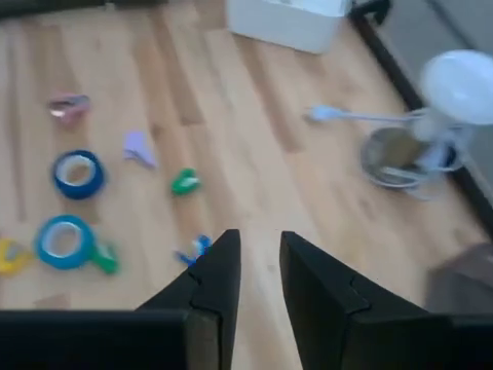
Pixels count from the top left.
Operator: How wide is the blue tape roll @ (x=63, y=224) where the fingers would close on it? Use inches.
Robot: ~2.6 in
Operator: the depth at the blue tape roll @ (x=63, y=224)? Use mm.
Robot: ~397 mm
